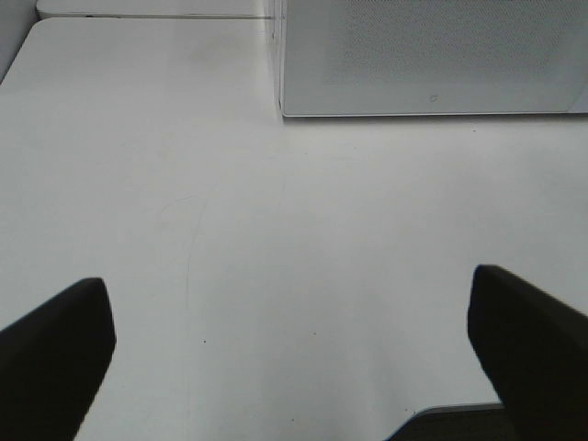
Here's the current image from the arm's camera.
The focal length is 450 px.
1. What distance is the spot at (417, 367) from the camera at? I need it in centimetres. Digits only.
36
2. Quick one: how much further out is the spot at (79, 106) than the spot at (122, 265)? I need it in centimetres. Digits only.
14
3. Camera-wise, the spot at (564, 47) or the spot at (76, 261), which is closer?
spot at (76, 261)
